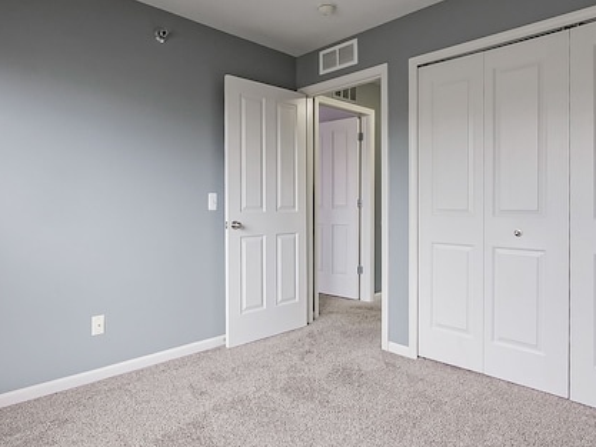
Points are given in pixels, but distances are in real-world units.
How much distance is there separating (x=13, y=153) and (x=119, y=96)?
29.0 inches

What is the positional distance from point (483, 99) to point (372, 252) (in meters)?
2.56

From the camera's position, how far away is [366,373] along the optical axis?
2714 mm

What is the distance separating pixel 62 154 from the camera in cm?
254

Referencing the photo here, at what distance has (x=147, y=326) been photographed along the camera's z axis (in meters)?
2.90

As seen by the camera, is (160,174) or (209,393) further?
(160,174)

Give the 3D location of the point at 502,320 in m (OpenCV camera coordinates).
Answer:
(1.26, 0.60, 2.57)

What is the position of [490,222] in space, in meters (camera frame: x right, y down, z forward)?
(1.20, 0.00, 2.61)

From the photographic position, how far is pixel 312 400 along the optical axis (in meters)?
2.32

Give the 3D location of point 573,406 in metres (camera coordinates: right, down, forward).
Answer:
(1.49, 0.99, 2.22)

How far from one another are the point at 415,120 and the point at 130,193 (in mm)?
1998

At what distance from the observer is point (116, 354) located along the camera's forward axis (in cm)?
275

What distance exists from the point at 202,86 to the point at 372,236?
261 centimetres

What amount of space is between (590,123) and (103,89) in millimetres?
2827

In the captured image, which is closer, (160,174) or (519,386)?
(519,386)

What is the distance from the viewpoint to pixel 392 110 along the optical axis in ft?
10.2

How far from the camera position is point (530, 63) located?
245 cm

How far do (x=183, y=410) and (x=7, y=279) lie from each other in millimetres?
1196

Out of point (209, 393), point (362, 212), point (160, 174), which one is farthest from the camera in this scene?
point (362, 212)

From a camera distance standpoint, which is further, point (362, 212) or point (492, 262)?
point (362, 212)

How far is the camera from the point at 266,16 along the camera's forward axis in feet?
10.2

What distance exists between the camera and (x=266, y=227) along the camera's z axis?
3.48 meters

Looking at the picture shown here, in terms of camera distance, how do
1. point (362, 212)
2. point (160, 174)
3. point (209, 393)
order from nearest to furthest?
point (209, 393), point (160, 174), point (362, 212)
